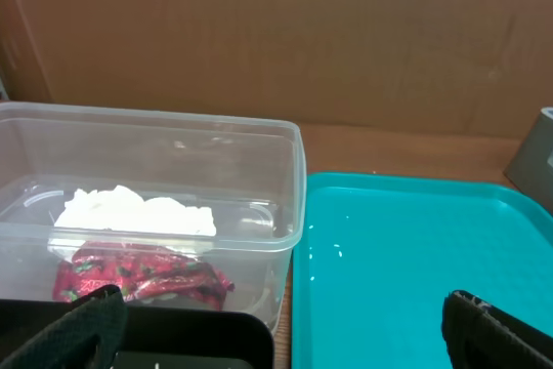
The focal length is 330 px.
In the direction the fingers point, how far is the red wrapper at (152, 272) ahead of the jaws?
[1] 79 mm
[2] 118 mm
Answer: [2]
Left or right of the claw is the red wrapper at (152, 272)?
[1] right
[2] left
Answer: [2]
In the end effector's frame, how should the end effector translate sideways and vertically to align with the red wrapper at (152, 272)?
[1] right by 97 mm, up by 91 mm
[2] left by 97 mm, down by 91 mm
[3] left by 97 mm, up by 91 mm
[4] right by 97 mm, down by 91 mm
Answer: [2]
